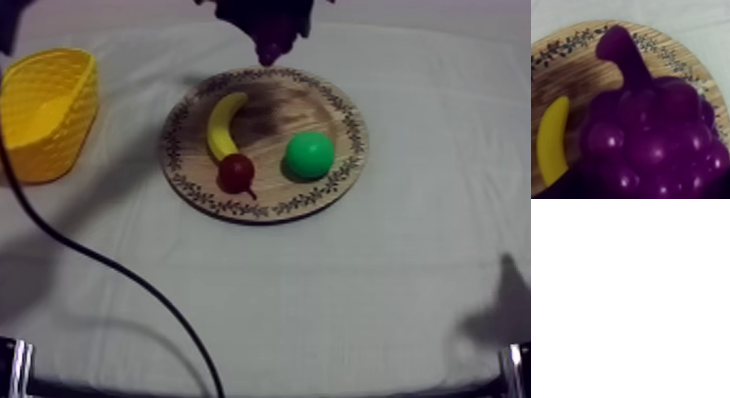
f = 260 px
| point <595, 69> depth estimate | 32.8 centimeters |
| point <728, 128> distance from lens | 33.7 centimeters |
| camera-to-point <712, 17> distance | 35.4 centimeters |
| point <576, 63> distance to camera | 32.4 centimeters |
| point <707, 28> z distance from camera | 35.2 centimeters |
